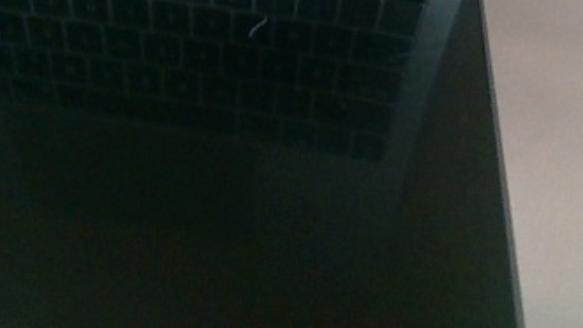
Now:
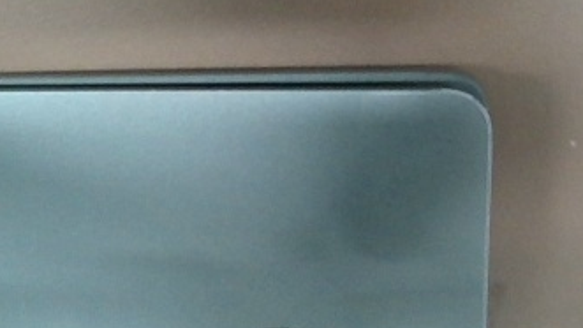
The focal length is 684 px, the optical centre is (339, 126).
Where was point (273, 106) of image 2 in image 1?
out of view
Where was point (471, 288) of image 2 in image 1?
out of view
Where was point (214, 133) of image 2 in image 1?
out of view
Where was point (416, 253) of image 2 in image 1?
out of view
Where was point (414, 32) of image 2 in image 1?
out of view
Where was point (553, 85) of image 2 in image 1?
out of view
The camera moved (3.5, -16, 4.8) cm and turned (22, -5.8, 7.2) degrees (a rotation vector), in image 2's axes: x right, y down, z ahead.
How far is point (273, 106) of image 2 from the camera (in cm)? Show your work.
Same point in image 1: out of view, so can't triangulate
Depth by eye ≈ 16.4 cm
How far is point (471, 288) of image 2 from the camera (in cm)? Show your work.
Same point in image 1: out of view, so can't triangulate
Depth by eye ≈ 17.5 cm
